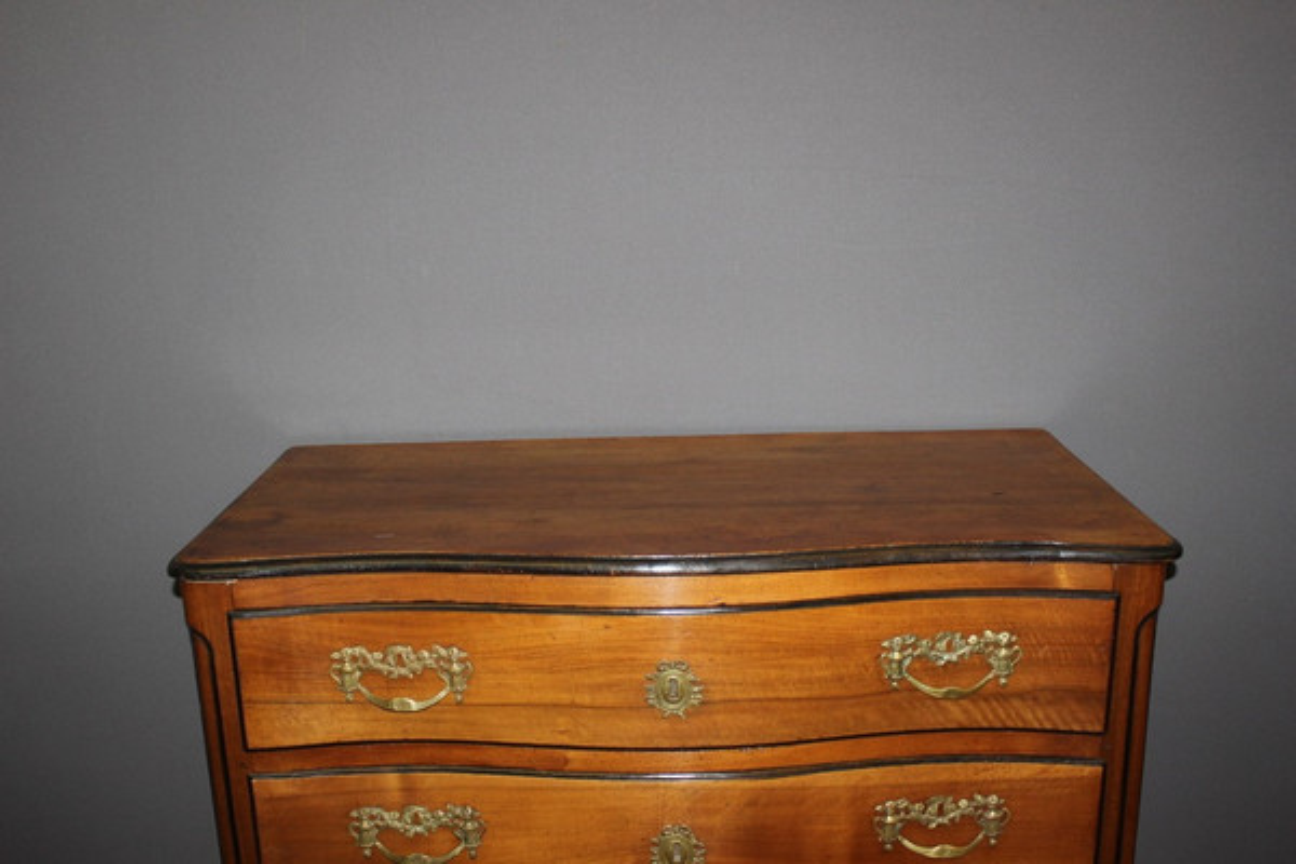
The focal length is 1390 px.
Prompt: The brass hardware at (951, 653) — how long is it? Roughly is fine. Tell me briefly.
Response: 15 cm end to end.

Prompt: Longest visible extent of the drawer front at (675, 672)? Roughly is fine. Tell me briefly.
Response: 96 cm end to end.

